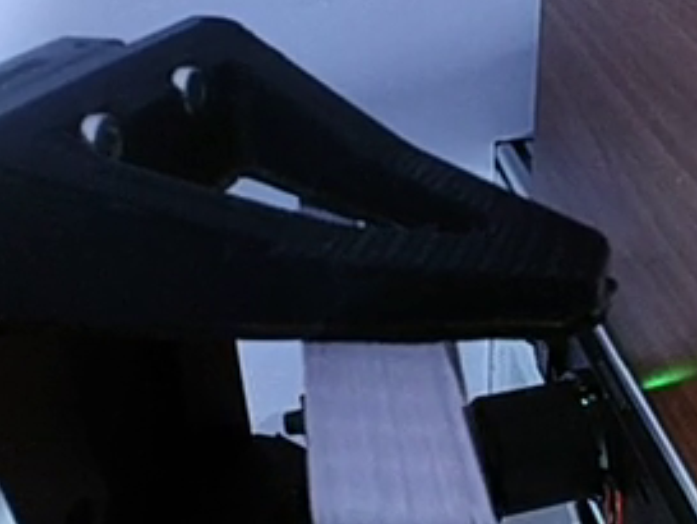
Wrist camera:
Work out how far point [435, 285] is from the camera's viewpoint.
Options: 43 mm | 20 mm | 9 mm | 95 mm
95 mm
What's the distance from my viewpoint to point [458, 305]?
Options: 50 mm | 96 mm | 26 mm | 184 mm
96 mm
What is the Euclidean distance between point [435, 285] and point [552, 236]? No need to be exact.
19 mm
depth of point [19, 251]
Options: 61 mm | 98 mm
98 mm
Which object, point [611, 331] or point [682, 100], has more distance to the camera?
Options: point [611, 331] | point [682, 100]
point [611, 331]
